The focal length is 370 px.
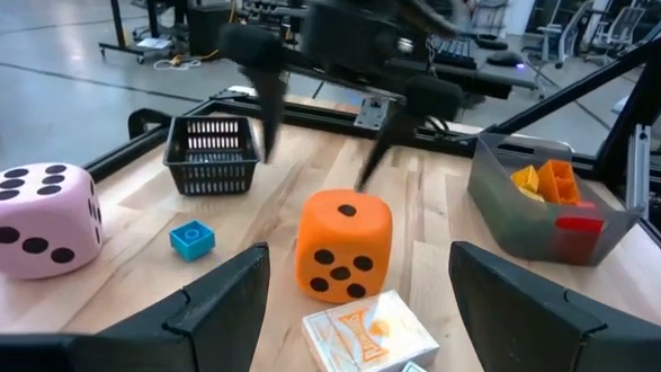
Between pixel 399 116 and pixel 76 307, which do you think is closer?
pixel 399 116

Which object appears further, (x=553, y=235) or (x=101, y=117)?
(x=101, y=117)

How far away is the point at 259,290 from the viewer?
93 millimetres

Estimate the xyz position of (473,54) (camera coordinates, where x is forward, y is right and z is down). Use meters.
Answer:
(1.211, 0.474, -0.434)

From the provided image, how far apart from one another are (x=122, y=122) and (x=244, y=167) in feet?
8.905

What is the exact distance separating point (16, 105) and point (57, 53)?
157.8 centimetres

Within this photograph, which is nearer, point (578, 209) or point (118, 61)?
point (578, 209)

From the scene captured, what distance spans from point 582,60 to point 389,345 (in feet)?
20.634

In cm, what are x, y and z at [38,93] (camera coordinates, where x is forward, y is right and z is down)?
(297.3, -239.3, -76.2)

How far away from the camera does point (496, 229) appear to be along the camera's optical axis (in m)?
0.447

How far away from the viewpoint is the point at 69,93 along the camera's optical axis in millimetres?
3047

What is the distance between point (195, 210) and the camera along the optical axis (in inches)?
17.22

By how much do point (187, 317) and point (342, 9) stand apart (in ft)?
0.680

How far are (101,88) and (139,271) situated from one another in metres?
3.559

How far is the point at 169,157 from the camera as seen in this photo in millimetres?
434

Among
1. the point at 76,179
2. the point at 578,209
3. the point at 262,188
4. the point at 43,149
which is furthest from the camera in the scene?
the point at 43,149

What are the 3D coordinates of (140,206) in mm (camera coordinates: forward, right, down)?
(432, -227, 25)

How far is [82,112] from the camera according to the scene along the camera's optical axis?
2.776m

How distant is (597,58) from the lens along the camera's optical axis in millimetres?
5135

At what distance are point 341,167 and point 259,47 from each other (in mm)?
319

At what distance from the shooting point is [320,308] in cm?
32.9

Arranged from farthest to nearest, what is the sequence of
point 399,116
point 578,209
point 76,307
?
point 578,209, point 76,307, point 399,116

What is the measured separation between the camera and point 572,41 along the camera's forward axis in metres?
4.942
